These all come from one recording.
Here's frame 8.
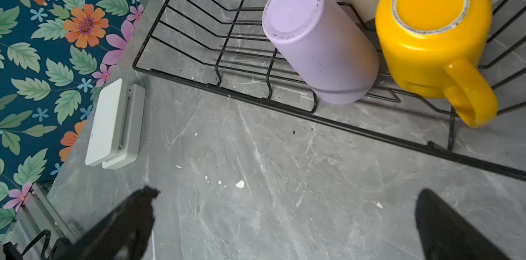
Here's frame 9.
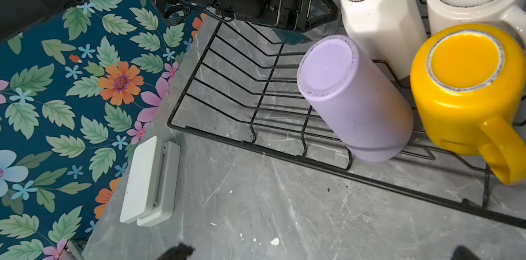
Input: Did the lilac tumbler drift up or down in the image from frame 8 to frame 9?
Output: down
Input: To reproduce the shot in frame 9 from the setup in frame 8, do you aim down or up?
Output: up
